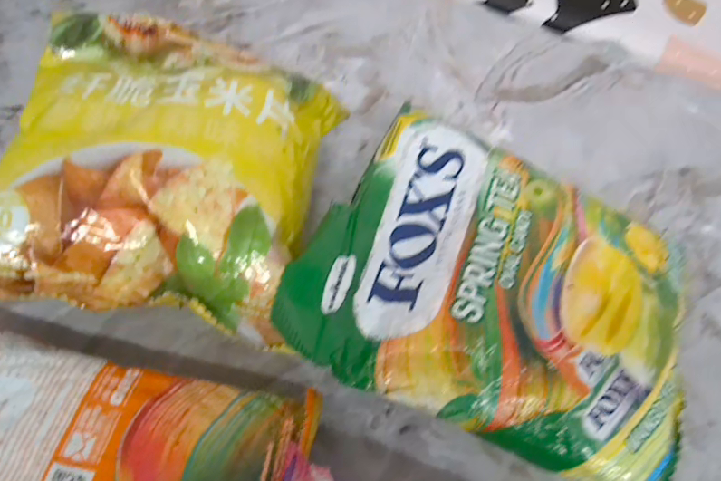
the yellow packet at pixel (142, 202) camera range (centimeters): 20.5
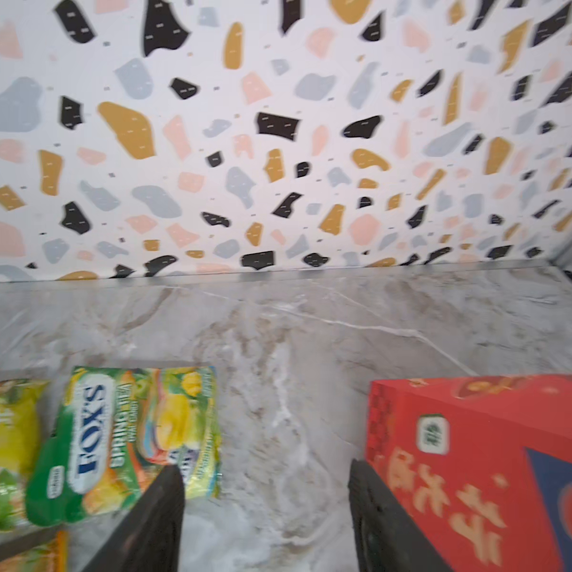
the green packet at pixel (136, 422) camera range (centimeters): 29.3
